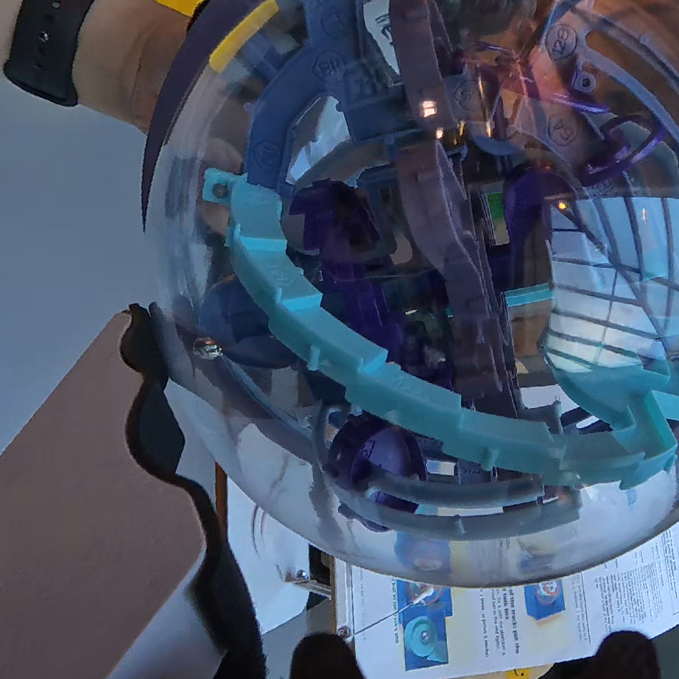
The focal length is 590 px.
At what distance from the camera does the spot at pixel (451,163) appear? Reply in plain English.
Around 10.5 cm.
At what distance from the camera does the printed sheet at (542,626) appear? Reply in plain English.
Around 58.9 cm.
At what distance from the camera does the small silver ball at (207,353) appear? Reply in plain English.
Around 12.4 cm.
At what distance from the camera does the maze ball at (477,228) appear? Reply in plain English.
Around 10.4 cm.
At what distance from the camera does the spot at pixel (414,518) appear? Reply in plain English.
Around 11.7 cm.
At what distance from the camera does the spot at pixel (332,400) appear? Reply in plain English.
Around 11.5 cm.
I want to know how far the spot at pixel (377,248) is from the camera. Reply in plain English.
11.2 cm or so.
